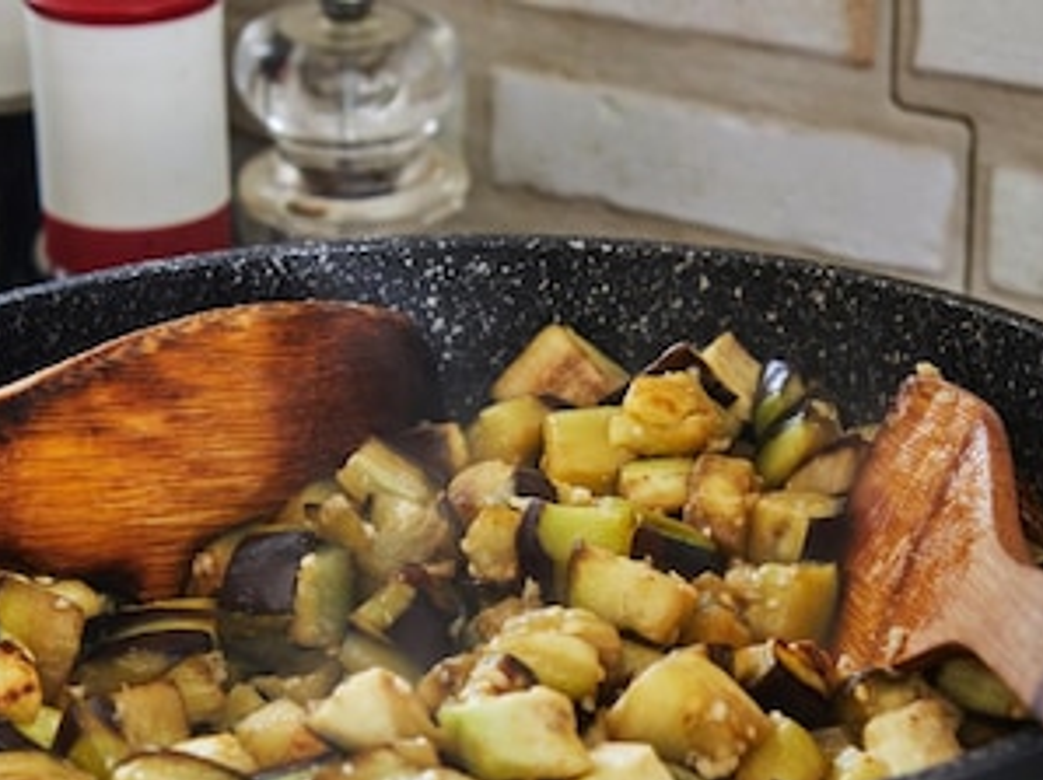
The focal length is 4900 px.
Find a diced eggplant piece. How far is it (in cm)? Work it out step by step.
Location: (687, 715)
Endpoints: (614, 701), (764, 732)
Span in the image = √((764 − 614)² + (732 − 701)²) = 153 px
Actual span ≈ 2.9 cm
Distance from the camera = focal length × actual span ÷ span in the image = 4900 × 2.9 ÷ 153 = 92.9 cm
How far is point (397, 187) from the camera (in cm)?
137.6
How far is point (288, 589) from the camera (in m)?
1.01
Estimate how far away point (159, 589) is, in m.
1.03
